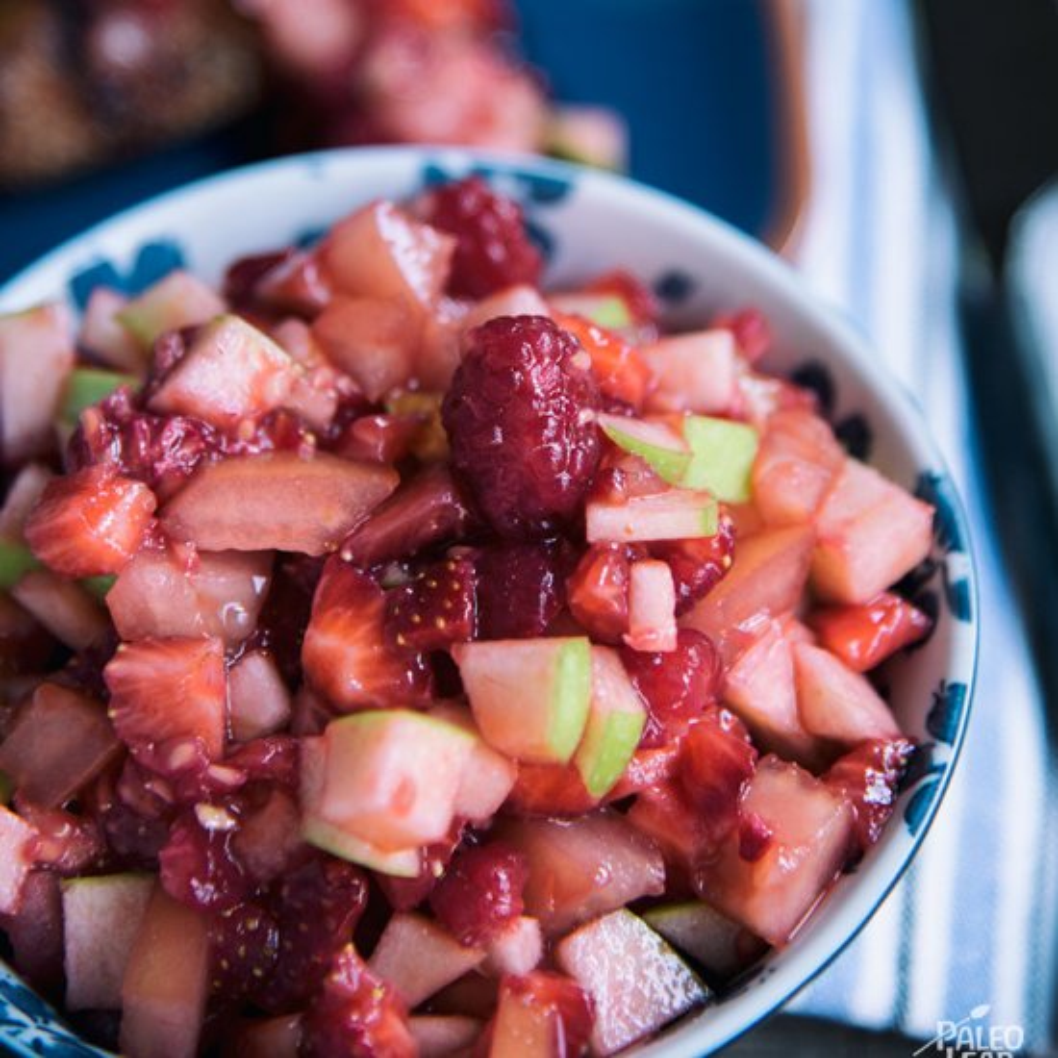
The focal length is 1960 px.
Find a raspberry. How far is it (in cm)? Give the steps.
Pixel: (524, 424)
Edges: (516, 316), (531, 537)
Apparent size = sqrt((531 - 516)**2 + (537 - 316)**2) = 222 px
Real size ~ 2.2 cm
Depth = focal length * real size / apparent size = 1960 * 2.2 / 222 = 19.4 cm
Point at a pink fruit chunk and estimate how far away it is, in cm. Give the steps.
Pixel: (276, 503)
Edges: (162, 516), (395, 487)
Apparent size = sqrt((395 - 162)**2 + (516 - 487)**2) = 235 px
Real size ~ 2.4 cm
Depth = focal length * real size / apparent size = 1960 * 2.4 / 235 = 20.0 cm
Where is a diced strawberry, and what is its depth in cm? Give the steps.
Pixel: (356, 645)
Edges: (324, 568), (387, 705)
Apparent size = sqrt((387 - 324)**2 + (705 - 568)**2) = 151 px
Real size ~ 1.5 cm
Depth = focal length * real size / apparent size = 1960 * 1.5 / 151 = 19.5 cm
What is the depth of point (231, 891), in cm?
18.8
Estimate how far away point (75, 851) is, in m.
0.194
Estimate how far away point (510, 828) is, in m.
0.193
